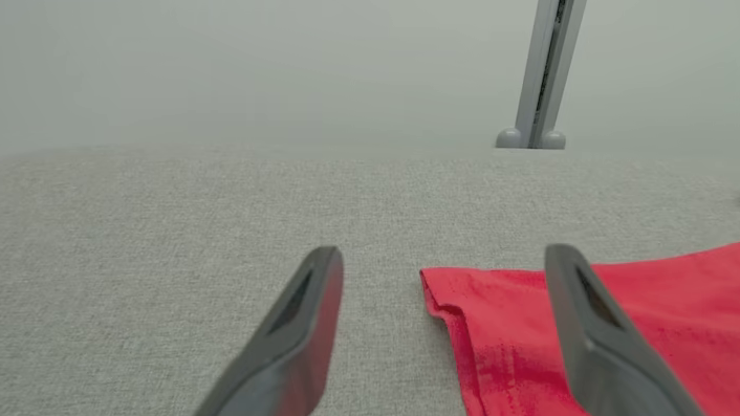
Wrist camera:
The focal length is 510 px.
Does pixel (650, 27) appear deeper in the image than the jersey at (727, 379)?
yes
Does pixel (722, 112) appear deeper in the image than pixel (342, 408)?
yes
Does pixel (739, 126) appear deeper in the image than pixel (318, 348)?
yes
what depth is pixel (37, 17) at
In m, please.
0.728
